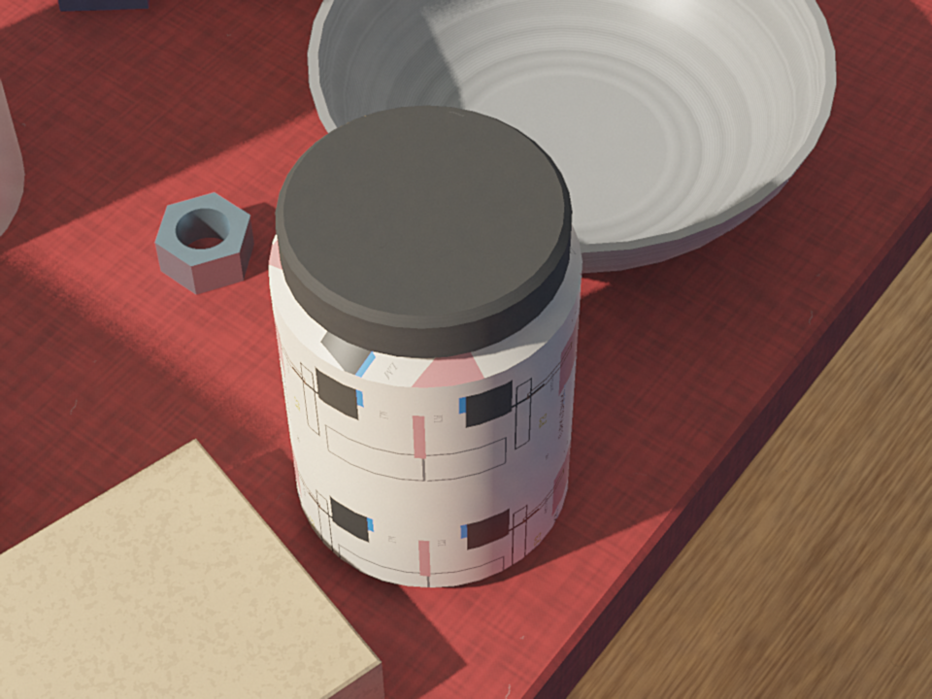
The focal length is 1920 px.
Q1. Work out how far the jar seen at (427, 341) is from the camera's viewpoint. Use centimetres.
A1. About 42.7 cm.

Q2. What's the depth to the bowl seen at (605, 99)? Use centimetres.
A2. About 61.8 cm.

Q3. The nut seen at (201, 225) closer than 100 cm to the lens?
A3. Yep.

